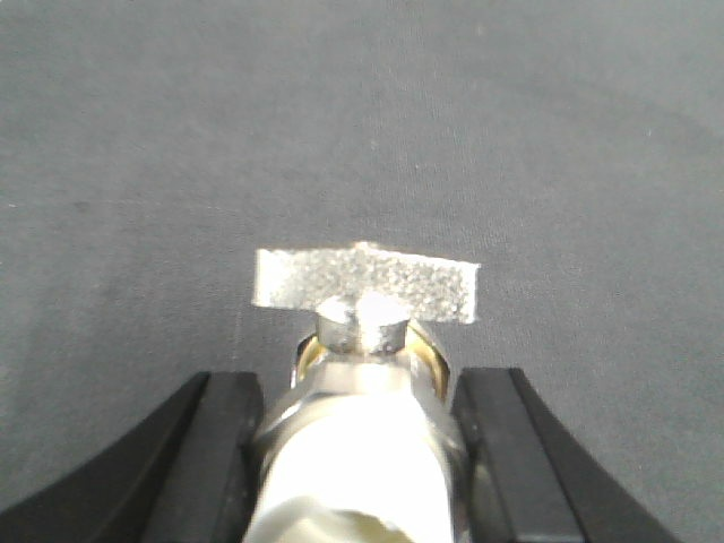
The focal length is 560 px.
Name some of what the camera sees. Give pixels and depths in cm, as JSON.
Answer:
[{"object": "valve", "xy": [360, 454], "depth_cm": 8.6}]

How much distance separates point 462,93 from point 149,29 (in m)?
0.280

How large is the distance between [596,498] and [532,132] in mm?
425

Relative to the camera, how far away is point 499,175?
17.19 inches

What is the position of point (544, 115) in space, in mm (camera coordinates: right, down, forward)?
(166, -111, 475)

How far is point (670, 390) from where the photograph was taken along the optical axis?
0.348 metres

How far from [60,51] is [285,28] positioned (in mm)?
192

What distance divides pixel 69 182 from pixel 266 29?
0.226m

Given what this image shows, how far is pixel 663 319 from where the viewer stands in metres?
0.376

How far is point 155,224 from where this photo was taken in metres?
0.382

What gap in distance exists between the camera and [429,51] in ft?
1.682

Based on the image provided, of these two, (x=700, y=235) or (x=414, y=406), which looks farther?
(x=700, y=235)

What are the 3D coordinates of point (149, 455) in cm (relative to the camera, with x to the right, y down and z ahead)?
(-2.8, 3.0, 8.0)

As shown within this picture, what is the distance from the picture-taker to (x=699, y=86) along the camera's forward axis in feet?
1.686

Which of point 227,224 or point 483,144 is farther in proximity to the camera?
point 483,144

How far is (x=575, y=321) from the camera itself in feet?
1.216

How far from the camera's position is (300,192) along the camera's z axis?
41.1cm

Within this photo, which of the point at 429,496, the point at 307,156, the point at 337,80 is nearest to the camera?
the point at 429,496
